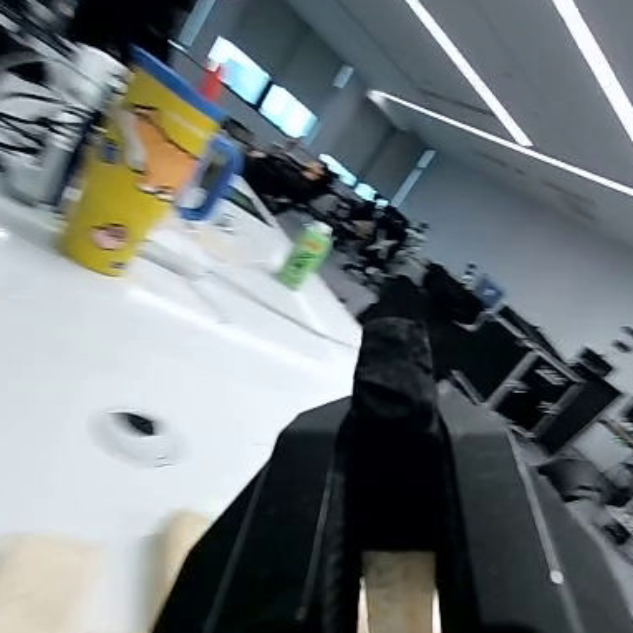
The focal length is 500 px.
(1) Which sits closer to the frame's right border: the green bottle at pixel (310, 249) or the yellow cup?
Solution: The green bottle.
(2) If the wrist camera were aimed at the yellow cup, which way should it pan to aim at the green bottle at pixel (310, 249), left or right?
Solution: Right.
